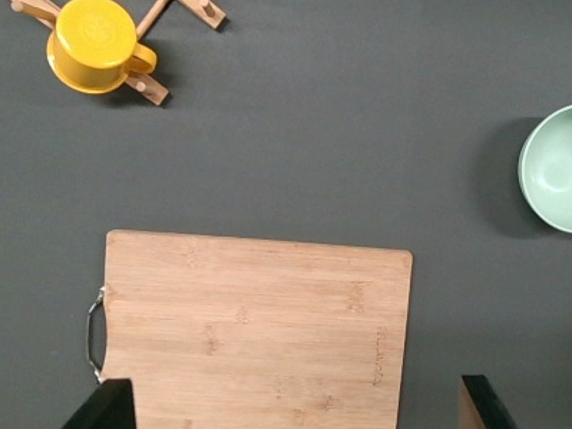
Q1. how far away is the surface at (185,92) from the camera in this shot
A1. Close to 60.8 cm.

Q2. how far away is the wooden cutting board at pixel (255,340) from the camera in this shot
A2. Close to 62.2 cm.

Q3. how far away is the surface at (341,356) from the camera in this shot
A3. Close to 62.0 cm.

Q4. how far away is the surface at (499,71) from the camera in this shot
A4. Close to 59.1 cm.

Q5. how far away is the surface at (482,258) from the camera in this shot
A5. Close to 61.2 cm.

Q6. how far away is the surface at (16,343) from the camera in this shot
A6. Close to 64.5 cm.

